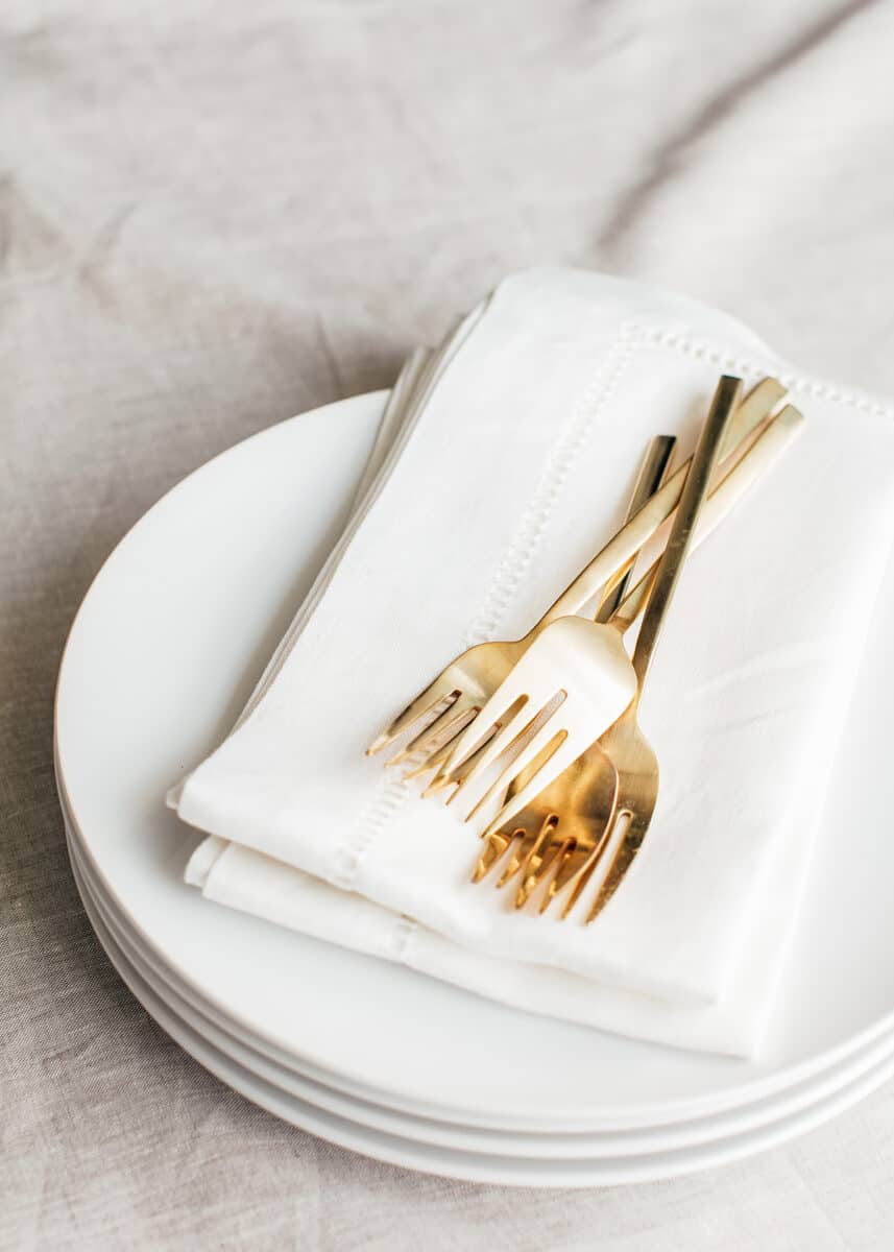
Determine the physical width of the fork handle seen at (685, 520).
0.6 centimeters
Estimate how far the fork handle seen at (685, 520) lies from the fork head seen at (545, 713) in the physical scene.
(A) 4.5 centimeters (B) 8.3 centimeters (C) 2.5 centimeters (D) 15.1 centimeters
(B) 8.3 centimeters
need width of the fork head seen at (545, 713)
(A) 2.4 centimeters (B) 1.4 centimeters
(A) 2.4 centimeters
